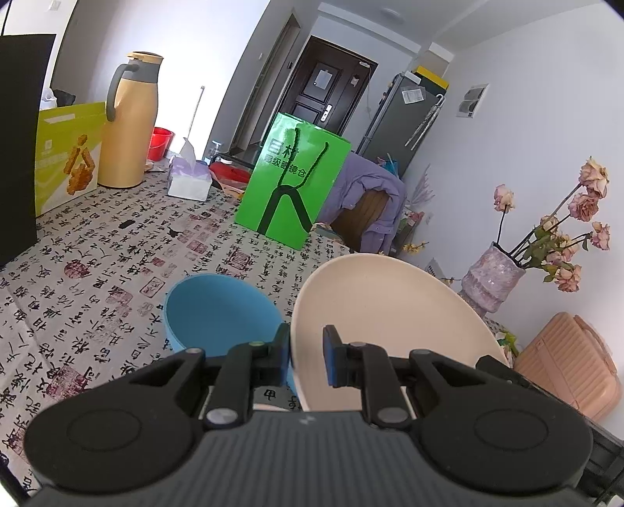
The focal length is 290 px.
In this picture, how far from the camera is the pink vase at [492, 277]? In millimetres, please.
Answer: 646 mm
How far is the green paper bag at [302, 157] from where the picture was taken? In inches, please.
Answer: 23.9 in
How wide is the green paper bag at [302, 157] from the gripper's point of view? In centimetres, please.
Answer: 17.4 cm
